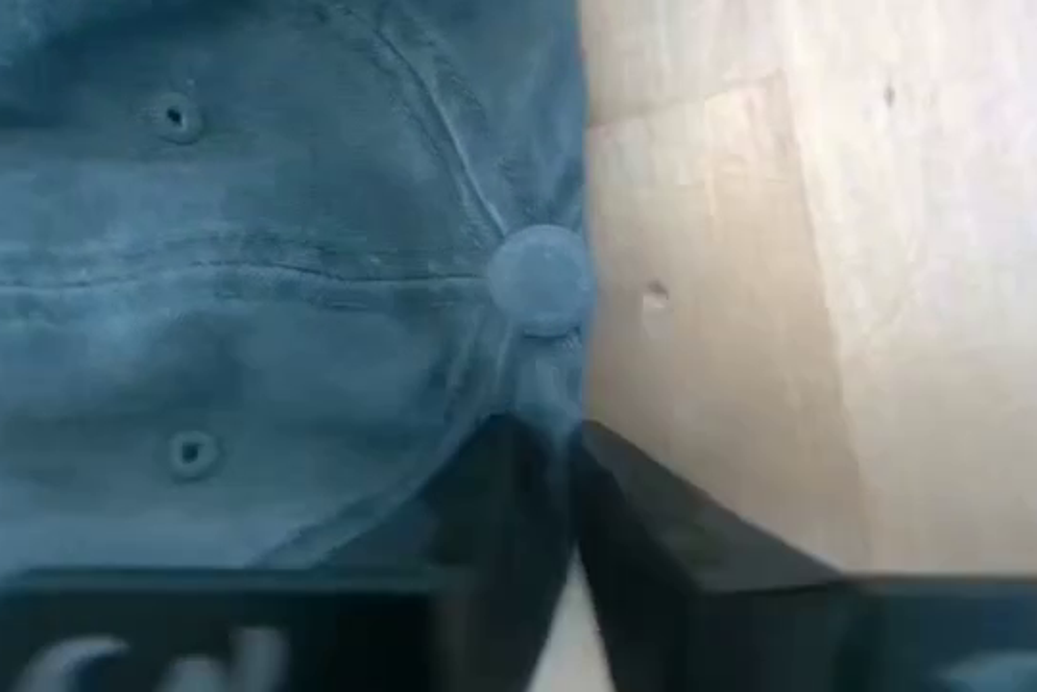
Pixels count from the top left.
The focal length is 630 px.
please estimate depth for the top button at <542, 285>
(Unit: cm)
about 9 centimetres
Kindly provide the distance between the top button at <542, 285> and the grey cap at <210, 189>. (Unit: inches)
about 2 inches
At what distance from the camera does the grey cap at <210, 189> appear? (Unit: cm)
about 10 centimetres
